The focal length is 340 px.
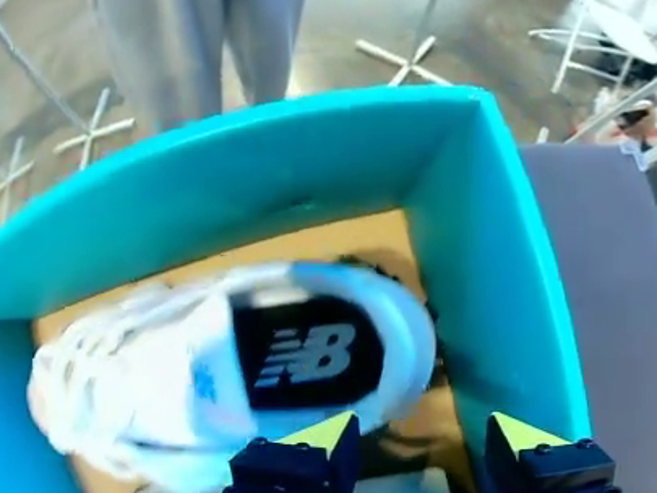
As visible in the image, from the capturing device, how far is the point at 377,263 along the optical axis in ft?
0.774

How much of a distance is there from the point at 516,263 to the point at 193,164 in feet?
0.421

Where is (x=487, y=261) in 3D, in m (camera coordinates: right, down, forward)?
(0.068, 0.006, 0.136)

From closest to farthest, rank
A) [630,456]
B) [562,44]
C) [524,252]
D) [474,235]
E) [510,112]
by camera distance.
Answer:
[524,252], [474,235], [630,456], [510,112], [562,44]

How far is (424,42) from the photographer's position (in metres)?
1.260

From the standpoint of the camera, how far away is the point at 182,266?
234 millimetres

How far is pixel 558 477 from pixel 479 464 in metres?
0.175

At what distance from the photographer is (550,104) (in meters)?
1.229

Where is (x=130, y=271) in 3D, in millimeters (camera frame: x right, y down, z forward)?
(-142, 12, 212)

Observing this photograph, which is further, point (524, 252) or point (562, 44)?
point (562, 44)

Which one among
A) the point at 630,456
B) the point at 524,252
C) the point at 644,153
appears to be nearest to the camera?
the point at 524,252

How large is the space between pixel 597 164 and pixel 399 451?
0.345 meters

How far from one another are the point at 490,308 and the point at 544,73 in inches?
67.56

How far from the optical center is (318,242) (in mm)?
237

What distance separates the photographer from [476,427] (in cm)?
18.1

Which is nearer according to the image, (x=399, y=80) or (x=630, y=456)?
(x=630, y=456)

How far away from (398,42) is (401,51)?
2.11 inches

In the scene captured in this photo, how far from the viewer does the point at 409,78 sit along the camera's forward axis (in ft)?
3.981

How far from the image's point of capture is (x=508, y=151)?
110mm

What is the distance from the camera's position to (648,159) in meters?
0.830

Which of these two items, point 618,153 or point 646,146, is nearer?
point 618,153

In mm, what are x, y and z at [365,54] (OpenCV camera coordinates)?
(99, -790, 1247)

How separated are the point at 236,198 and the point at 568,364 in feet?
0.523
